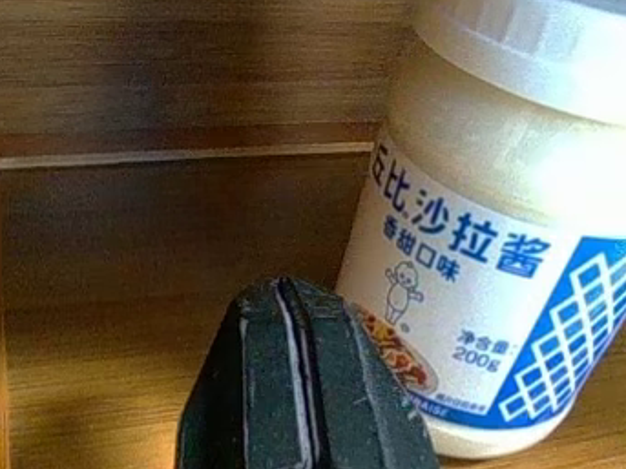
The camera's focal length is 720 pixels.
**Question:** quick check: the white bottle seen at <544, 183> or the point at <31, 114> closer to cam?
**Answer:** The white bottle seen at <544, 183>.

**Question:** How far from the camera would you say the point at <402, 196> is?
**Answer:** Roughly 14.3cm.

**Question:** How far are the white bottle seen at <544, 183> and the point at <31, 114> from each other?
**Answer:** Roughly 19.2cm.

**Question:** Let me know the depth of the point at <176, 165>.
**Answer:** Roughly 26.2cm.

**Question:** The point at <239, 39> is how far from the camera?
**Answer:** Roughly 26.3cm.

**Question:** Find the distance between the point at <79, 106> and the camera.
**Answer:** Roughly 25.8cm.

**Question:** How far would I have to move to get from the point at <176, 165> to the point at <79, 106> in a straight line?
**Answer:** Roughly 4.1cm.

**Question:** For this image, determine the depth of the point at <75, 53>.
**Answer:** Roughly 24.5cm.

